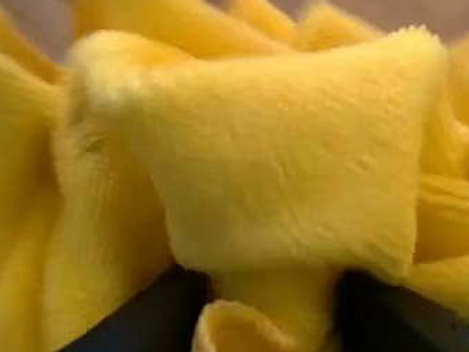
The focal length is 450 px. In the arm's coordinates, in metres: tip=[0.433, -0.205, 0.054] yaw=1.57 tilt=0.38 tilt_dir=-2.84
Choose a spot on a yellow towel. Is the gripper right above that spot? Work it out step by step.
Yellow towel: pixel (256, 145)
Where the gripper would land: (273, 281)
Error right in the picture ~ -0.002 m
Error up in the picture ~ 0.029 m
Picture right, in the arm's axes = (cos(yaw), sin(yaw)) = (cos(1.57), sin(1.57)) = (0.001, 1.000)
Picture up, in the arm's axes = (-sin(yaw), cos(yaw)) = (-1.000, 0.001)
Move = error right * picture right + error up * picture up = -0.002 * (0.001, 1.000) + 0.029 * (-1.000, 0.001) = (-0.029, -0.002) m
New position = tip + move = (0.433, -0.205) + (-0.029, -0.002) = (0.404, -0.207) m
Length of the move = sqrt((-0.029)**2 + (-0.002)**2) = 0.029 m
Lined up (within 0.02 m)? 0.029 >= 0.02, so no
